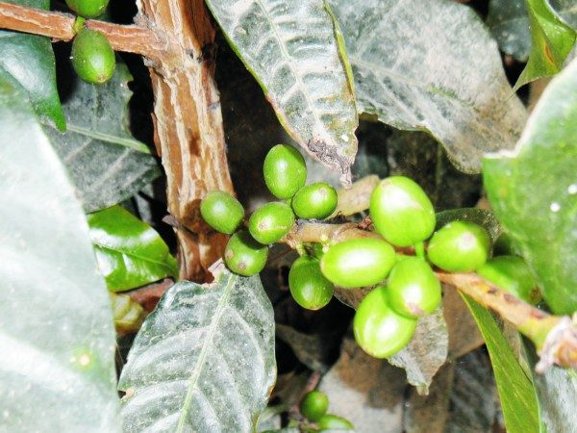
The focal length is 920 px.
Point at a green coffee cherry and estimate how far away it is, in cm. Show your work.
Location: (358, 262)
Edge pixels: (320, 268), (395, 256)
Size in the image = √((395 − 320)² + (268 − 256)²) = 76 px
Physical size ≈ 1.5 cm
Distance from the camera = focal length × physical size / size in the image = 920 × 1.5 / 76 = 18.2 cm
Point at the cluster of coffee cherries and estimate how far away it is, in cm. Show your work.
Location: (364, 254)
Edge pixels: (200, 208), (535, 297)
Size in the image = √((535 − 200)² + (297 − 208)²) = 347 px
Physical size ≈ 7.0 cm
Distance from the camera = focal length × physical size / size in the image = 920 × 7.0 / 347 = 18.6 cm
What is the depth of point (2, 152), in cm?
17.8
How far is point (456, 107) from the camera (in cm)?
26.5
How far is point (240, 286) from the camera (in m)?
0.256
